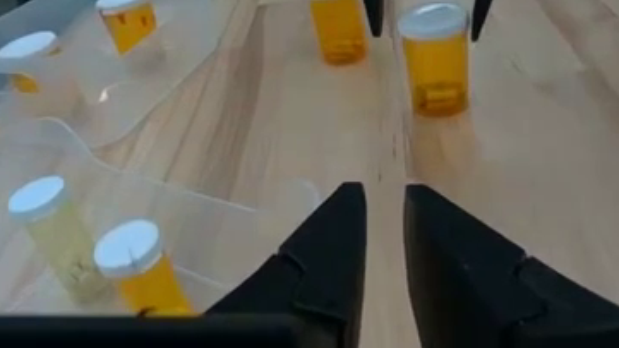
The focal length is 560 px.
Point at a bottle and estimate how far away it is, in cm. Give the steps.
Location: (436, 59)
Edge pixels: (432, 4), (432, 115)
Apparent span = 115 - 4 = 111 px
True span: about 7.4 cm
Distance = focal length * true span / apparent span = 560 * 7.4 / 111 = 37.3 cm
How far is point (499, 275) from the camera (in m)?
0.069
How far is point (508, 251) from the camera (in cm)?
7.6
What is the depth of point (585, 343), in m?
0.044
